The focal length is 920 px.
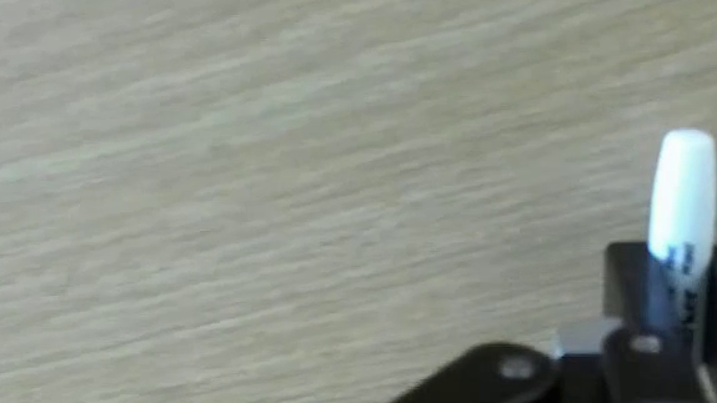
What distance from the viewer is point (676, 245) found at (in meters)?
0.152

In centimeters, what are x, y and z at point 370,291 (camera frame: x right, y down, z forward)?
(0.3, 1.9, 19.4)

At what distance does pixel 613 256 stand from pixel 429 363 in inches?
2.15

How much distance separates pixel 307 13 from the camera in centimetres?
17.5

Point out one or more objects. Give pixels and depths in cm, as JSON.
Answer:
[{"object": "pen", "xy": [683, 200], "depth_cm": 15.1}]

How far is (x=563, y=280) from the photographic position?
186 millimetres

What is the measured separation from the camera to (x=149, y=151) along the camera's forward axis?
191mm

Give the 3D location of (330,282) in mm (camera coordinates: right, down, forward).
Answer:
(-5, 17, 194)

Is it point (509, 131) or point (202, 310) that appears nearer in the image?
point (509, 131)

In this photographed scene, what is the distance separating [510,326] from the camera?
0.191m

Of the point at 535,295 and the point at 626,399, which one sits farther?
the point at 535,295

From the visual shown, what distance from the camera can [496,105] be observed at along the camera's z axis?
0.575 feet

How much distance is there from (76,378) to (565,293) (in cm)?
10.7

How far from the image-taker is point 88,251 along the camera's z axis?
201 mm

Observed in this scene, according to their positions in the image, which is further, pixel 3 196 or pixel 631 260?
pixel 3 196

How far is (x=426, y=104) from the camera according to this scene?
0.178 m

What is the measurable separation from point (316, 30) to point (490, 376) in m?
0.085

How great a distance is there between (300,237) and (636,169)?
0.228ft
